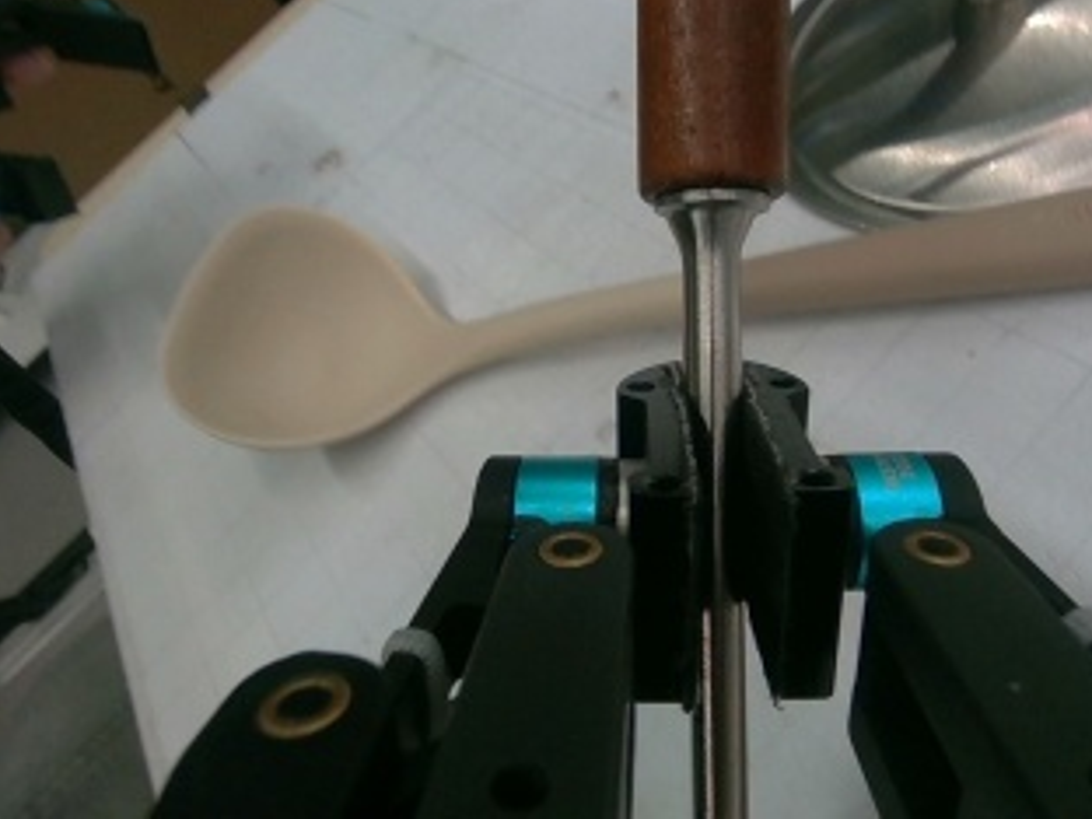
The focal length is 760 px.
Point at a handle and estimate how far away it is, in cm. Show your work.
Location: (712, 22)
Opposite edges: (642, 90), (785, 90)
Size in the image = 785 − 642 = 143 px
Actual size ≈ 1.8 cm
Distance from the camera = focal length × actual size ÷ size in the image = 760 × 1.8 ÷ 143 = 9.6 cm
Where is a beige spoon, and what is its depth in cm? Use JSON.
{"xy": [309, 344], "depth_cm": 25.6}
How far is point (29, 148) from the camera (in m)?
1.538
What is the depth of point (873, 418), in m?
0.178
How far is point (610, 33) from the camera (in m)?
0.312
